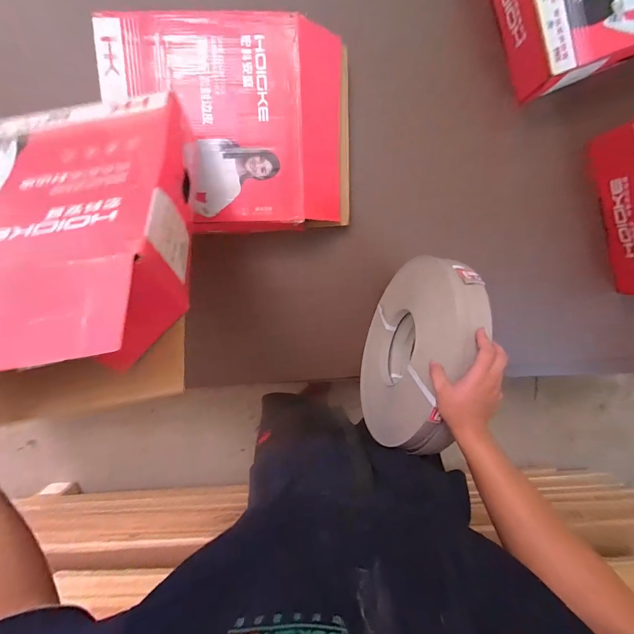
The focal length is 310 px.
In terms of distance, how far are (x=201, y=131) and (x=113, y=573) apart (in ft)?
3.73

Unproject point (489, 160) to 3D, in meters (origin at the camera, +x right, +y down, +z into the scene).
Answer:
(0.579, -0.525, 1.035)

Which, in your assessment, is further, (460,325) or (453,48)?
(453,48)

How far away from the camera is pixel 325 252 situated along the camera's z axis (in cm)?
84.7

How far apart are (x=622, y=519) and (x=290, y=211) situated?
4.954ft

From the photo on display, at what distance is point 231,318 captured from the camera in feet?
2.68

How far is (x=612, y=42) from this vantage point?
63.8cm

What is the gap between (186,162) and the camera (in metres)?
0.58

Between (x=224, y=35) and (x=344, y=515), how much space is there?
911 millimetres

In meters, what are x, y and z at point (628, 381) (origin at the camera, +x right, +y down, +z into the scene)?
(1.287, 0.266, 1.277)

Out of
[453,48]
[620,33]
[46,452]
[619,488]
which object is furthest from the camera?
[46,452]

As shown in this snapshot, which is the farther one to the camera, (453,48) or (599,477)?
(599,477)

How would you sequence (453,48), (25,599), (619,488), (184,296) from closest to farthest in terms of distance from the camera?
(25,599) → (184,296) → (453,48) → (619,488)

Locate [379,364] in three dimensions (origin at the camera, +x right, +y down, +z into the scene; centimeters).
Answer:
(15.1, 11.4, 74.4)

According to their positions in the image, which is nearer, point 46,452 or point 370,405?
point 370,405

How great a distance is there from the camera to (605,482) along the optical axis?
116.2cm

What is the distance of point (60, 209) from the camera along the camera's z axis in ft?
1.36

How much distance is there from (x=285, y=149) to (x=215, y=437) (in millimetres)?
1055

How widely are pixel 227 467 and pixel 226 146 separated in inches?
43.93

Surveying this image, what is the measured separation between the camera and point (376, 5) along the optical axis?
36.68 inches

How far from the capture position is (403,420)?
1.948ft

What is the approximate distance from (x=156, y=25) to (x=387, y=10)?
69.3 cm

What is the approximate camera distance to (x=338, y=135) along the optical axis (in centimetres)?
73.8
